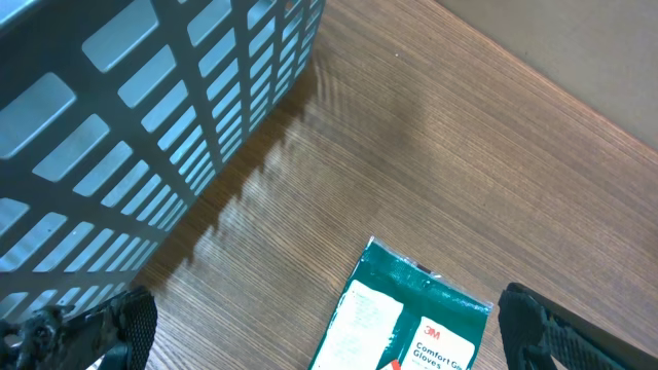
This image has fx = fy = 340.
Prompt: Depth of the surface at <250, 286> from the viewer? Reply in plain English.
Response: The surface at <250, 286> appears at a camera distance of 30.8cm.

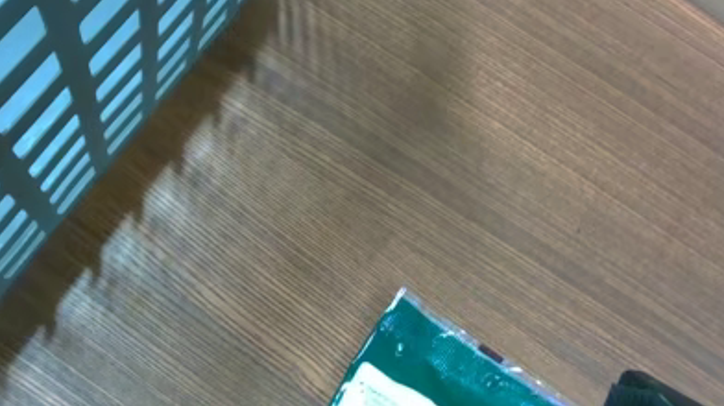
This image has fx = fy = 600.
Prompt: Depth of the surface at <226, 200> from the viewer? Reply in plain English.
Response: The surface at <226, 200> appears at a camera distance of 33.4cm.

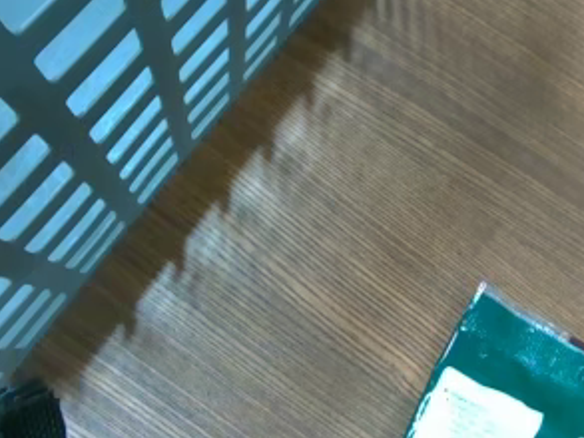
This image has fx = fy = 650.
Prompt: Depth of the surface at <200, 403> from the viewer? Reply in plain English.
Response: The surface at <200, 403> appears at a camera distance of 31.9cm.

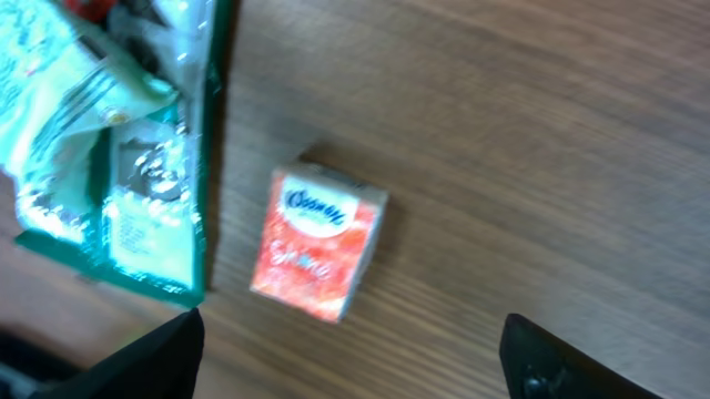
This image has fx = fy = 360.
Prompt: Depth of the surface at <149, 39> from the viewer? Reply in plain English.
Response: The surface at <149, 39> appears at a camera distance of 17.4cm.

